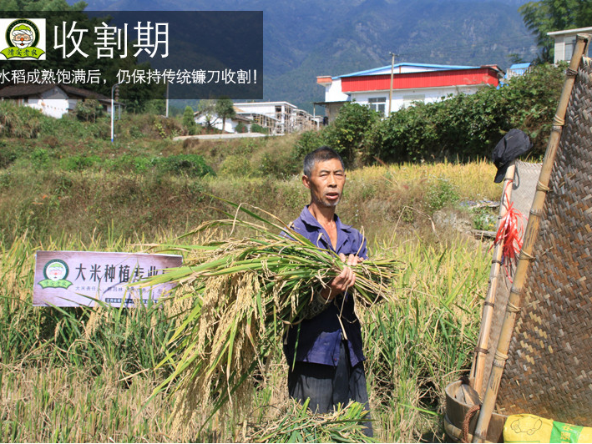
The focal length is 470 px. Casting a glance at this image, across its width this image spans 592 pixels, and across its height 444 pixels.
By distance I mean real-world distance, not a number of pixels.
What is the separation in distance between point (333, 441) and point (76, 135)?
3085 cm

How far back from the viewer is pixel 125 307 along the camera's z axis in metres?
3.19

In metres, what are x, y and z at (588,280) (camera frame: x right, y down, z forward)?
(0.96, 0.19, 1.52)

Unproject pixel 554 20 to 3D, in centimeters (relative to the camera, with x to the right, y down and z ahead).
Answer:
(1877, -1463, 3350)

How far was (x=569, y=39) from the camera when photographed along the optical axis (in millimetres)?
23035

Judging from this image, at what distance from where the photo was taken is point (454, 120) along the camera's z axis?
11805 mm

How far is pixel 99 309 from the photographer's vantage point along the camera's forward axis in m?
3.12

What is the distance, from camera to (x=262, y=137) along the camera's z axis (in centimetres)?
2837

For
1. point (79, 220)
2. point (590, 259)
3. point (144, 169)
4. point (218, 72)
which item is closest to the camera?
point (590, 259)

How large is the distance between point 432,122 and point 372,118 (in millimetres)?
3197

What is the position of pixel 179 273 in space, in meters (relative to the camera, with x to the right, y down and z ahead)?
(-0.42, 0.18, 1.68)

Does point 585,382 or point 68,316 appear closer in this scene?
point 585,382

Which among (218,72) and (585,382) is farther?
(218,72)

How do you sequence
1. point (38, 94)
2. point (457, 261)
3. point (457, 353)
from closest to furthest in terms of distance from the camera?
point (457, 353)
point (457, 261)
point (38, 94)

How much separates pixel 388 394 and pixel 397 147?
11.3 m

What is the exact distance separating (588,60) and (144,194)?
339 inches

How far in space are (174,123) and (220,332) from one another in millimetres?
37353

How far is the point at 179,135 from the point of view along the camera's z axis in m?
35.3

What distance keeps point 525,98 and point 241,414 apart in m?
10.3

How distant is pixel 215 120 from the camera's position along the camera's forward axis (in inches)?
2016

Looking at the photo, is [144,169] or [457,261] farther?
[144,169]

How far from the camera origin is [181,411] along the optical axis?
1.80 meters

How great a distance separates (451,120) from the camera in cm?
1190
